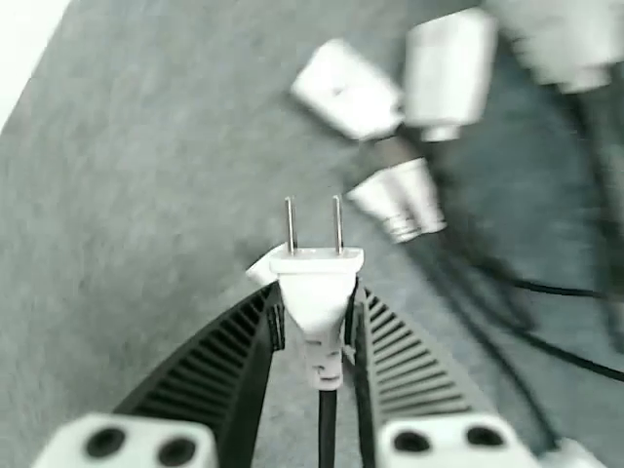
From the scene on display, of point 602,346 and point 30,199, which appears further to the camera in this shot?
point 30,199

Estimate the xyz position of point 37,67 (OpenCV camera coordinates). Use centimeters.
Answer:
(-18.7, -11.5, 30.1)

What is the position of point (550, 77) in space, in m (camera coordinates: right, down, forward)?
(0.105, -0.070, 0.195)

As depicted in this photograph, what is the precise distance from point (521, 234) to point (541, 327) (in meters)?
0.049

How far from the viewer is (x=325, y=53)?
0.225 metres

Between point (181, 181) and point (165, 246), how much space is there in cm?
4.3

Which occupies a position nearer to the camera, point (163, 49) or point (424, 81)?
point (424, 81)

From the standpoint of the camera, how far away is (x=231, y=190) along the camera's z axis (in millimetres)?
269

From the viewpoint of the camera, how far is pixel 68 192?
0.298 meters

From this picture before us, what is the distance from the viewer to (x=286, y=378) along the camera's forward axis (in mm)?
270

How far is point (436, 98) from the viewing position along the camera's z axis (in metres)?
0.208

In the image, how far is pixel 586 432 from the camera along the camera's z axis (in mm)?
228

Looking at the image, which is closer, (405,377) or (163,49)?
(405,377)

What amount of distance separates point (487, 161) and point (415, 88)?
56 mm

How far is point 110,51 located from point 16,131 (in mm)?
90

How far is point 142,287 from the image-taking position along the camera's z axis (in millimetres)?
290

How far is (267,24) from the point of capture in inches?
10.04
